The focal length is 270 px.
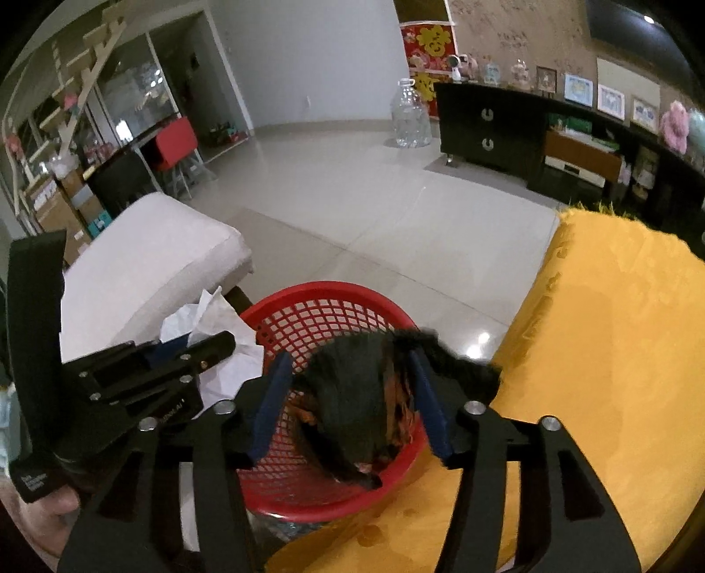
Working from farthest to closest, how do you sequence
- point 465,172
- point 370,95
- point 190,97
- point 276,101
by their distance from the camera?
point 190,97 → point 276,101 → point 370,95 → point 465,172

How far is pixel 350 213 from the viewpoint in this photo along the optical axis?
3.494ft

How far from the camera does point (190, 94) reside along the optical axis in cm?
314.0

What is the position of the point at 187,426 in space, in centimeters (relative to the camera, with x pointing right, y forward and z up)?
(-5.1, 6.6, -4.3)

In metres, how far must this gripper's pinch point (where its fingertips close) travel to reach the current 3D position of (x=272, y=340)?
0.171

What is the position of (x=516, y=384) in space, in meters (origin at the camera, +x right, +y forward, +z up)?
(0.121, 0.163, -0.069)

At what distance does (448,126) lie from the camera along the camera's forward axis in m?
0.990

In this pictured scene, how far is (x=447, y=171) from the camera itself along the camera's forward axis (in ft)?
3.707

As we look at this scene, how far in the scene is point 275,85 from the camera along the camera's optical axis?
2.080 metres

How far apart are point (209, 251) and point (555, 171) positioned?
3.925 ft

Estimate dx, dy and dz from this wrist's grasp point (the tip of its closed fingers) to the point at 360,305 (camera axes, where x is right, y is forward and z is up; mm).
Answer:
(8, 109, 23)

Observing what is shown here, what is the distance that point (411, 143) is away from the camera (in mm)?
1421

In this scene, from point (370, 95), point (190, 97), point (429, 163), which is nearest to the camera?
point (429, 163)

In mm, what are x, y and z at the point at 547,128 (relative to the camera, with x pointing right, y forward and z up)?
(768, 708, 628)

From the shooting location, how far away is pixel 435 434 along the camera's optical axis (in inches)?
2.90

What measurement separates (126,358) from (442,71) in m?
1.725

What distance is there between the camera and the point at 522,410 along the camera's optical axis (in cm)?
14.9

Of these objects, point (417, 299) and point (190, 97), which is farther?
point (190, 97)

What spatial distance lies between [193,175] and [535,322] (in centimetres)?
279.0

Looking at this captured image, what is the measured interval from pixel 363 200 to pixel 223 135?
3.341 meters

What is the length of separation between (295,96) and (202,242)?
245.0 cm

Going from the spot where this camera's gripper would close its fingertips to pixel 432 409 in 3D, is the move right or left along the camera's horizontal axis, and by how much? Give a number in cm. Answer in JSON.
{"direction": "right", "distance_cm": 2.6}

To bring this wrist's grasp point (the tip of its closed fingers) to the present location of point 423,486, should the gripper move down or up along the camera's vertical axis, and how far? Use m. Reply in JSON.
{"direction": "down", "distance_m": 0.094}

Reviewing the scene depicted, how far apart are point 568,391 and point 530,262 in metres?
0.686

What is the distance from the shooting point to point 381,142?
1.555 meters

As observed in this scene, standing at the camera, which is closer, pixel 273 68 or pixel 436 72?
pixel 436 72

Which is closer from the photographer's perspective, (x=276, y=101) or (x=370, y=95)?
(x=370, y=95)
